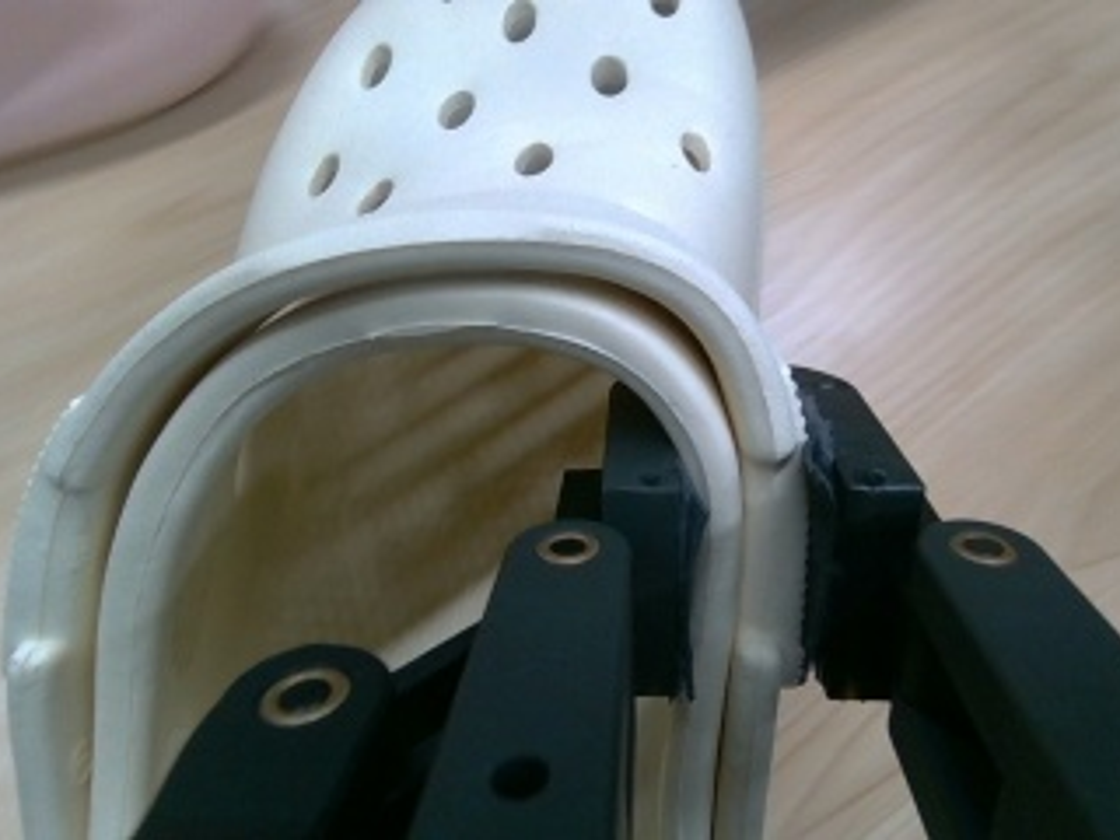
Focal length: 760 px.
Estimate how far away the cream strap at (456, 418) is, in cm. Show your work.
True size ≈ 8.0 cm
Edges: (64, 418), (796, 418)
Apparent size = 796 - 64 = 732 px
Distance = focal length × true size / apparent size = 760 × 8.0 / 732 = 8.3 cm
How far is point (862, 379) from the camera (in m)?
0.22
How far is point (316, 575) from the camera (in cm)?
18.0
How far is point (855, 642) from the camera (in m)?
0.08
